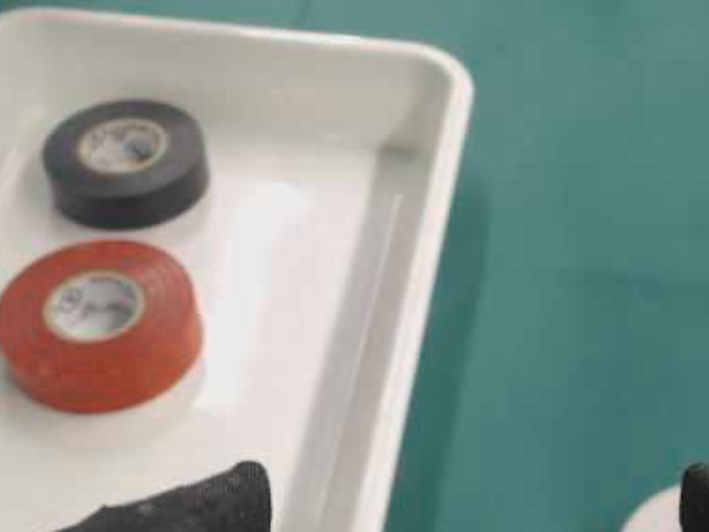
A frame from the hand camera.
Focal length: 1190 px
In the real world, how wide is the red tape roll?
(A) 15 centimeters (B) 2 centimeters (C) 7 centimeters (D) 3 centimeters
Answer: C
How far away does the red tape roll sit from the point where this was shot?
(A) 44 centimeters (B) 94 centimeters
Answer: A
